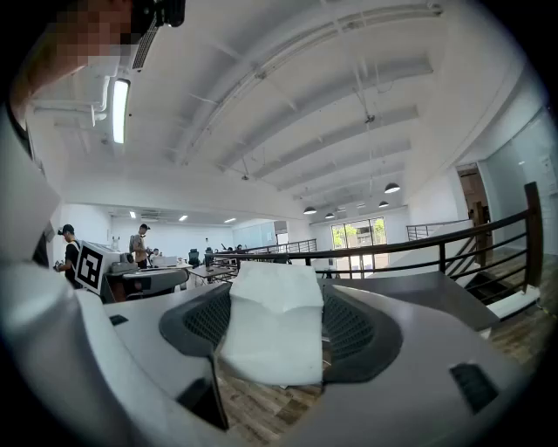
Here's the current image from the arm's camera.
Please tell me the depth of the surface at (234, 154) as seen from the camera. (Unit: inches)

142.1 in.

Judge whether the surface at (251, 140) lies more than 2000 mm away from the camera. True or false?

True.

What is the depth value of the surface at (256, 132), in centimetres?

291.6 cm.

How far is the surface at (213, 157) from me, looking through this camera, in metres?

3.584 m.

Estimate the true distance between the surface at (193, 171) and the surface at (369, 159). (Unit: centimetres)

604.0 cm.

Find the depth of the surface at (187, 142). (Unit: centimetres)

239.1 cm.

